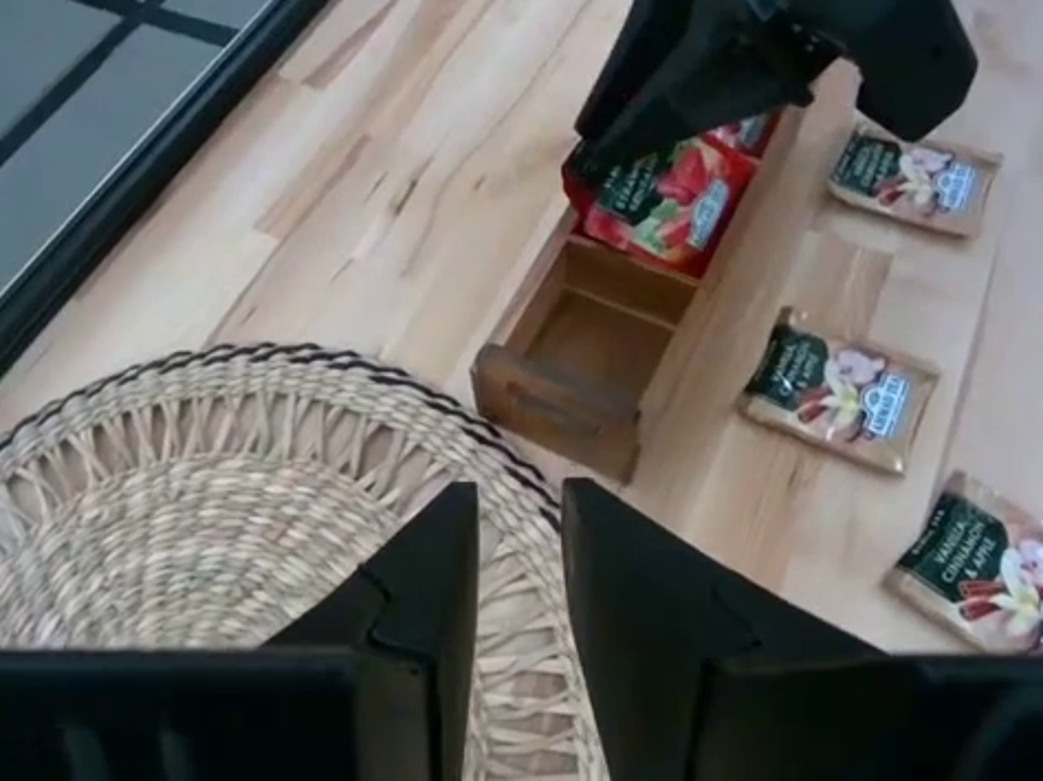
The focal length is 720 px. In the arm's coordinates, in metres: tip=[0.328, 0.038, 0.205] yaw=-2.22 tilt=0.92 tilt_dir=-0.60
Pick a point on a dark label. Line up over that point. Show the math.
Dark label: pixel (953, 553)
Where the gripper would land: (522, 715)
Gap right in the picture ~ 0.180 m
Gap up in the picture ~ 0.056 m
Picture right, in the arm's axes = (cos(yaw), sin(yaw)) = (cos(-2.22), sin(-2.22)) = (-0.605, -0.797)
Picture up, in the arm's axes = (-sin(yaw), cos(yaw)) = (0.797, -0.605)
Move = gap right * picture right + gap up * picture up = 0.180 * (-0.605, -0.797) + 0.056 * (0.797, -0.605) = (-0.064, -0.177) m
New position = tip + move = (0.328, 0.038) + (-0.064, -0.177) = (0.264, -0.139) m
Distance to move = sqrt((-0.064)**2 + (-0.177)**2) = 0.188 m
Lined up already (within 0.02 m)? 0.188 >= 0.02, so no
